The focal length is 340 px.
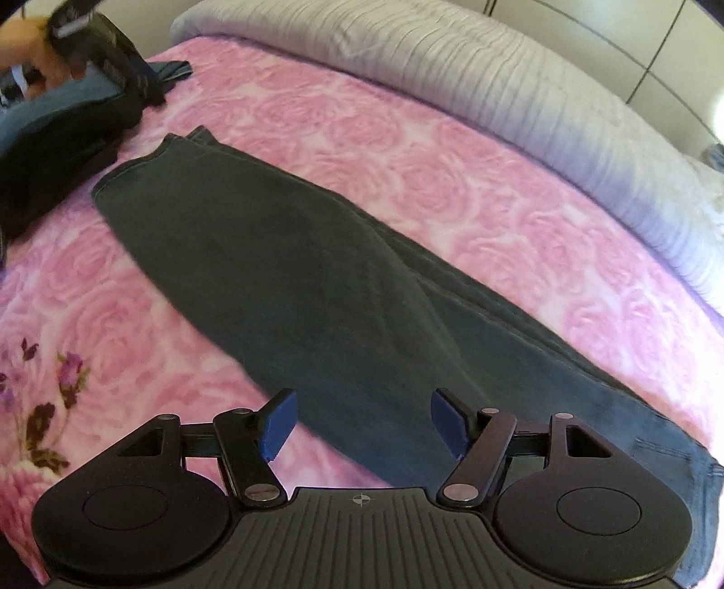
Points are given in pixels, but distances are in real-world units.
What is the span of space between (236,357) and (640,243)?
2.019 ft

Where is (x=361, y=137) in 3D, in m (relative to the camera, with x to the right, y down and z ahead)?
(-0.001, -0.236, 0.406)

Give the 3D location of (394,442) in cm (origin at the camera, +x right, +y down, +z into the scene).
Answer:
(2.4, 9.6, 24.0)

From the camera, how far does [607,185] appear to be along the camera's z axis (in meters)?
0.396

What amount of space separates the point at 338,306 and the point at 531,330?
195mm

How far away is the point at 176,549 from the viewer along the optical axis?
0.038m

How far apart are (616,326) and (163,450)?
46.1 centimetres

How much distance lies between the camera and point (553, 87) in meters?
0.383

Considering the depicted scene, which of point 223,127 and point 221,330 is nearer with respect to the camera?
point 221,330

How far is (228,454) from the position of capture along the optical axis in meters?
0.071

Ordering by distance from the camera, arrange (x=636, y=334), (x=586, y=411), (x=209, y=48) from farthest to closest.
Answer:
1. (x=209, y=48)
2. (x=636, y=334)
3. (x=586, y=411)

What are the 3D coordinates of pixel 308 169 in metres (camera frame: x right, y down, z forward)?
(-0.064, -0.170, 0.366)

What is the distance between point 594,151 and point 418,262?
0.361 meters

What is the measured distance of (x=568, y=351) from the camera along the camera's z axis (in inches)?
12.17

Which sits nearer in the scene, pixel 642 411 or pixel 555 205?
pixel 642 411

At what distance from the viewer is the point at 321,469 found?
0.229m

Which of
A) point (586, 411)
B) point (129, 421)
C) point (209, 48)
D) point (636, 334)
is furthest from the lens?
point (209, 48)

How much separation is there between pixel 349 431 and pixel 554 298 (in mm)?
271

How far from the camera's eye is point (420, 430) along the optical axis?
9.64 inches

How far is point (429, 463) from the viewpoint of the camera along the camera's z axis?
23.6 centimetres

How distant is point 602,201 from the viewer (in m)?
0.420

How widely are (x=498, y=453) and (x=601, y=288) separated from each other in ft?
1.347

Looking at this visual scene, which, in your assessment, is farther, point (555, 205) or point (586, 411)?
point (555, 205)
